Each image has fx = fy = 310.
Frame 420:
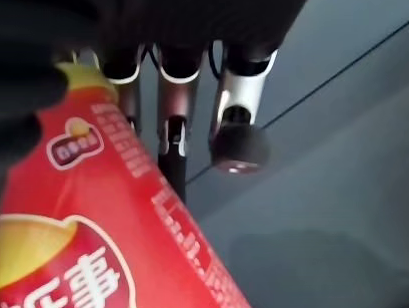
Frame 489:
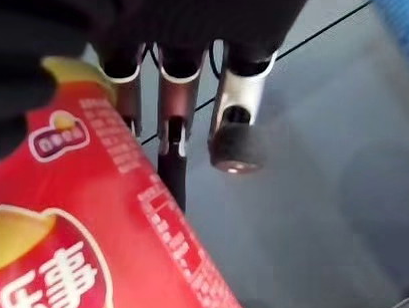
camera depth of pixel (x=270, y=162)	0.29m
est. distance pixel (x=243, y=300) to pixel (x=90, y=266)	0.21m
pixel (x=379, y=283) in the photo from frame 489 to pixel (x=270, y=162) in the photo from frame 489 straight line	0.12m
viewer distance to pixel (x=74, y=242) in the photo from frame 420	0.07m
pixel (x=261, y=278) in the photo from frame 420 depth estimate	0.37m
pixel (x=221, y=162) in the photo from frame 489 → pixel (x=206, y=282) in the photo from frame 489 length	0.05m
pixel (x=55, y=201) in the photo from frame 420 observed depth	0.07m
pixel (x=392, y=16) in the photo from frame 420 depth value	0.34m
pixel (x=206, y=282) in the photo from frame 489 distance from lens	0.08m
